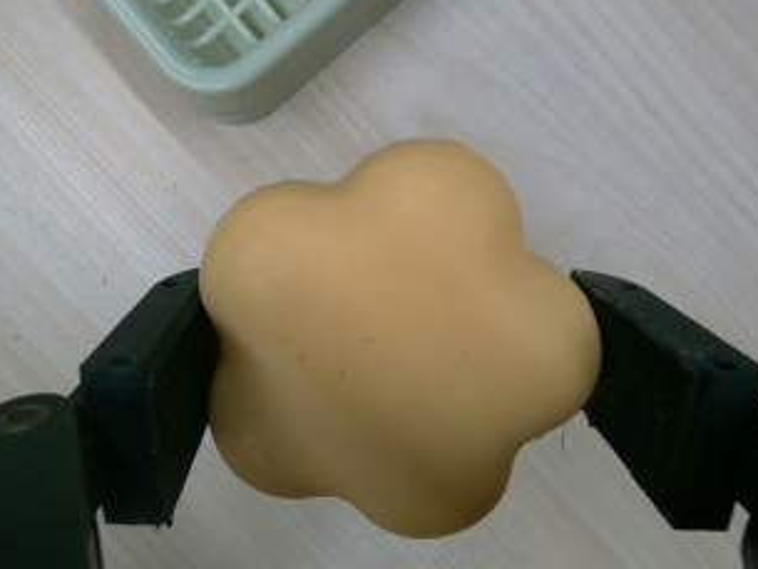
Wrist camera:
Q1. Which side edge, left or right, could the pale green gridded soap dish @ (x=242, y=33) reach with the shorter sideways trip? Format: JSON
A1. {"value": "left"}

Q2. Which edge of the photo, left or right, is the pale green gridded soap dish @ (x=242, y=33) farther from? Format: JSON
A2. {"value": "right"}

